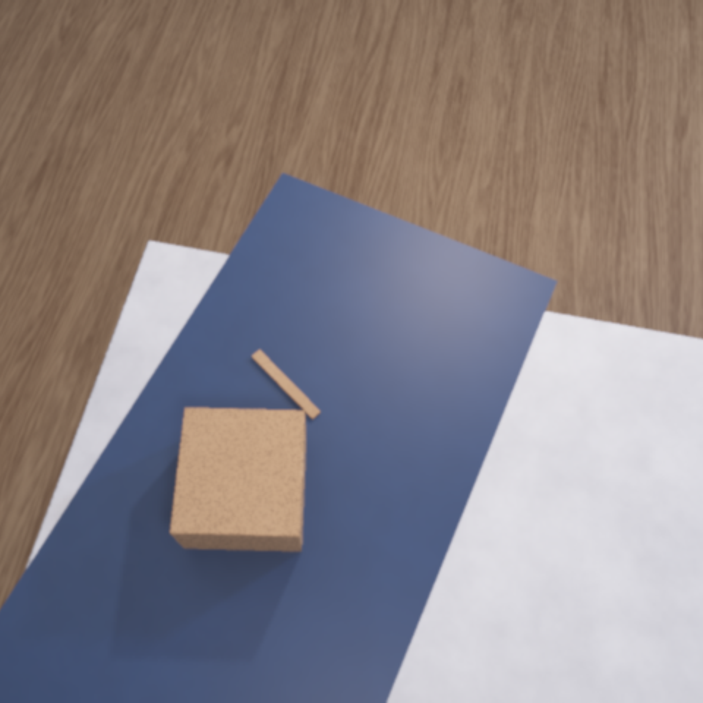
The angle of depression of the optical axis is 64 deg.
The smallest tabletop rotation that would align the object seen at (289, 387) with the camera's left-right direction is 46 deg.
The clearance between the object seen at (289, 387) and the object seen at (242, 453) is 0.017 m.
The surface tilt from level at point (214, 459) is 0 deg.
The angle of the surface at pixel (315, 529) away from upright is 90 deg.
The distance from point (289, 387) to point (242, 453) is 0.115 m.
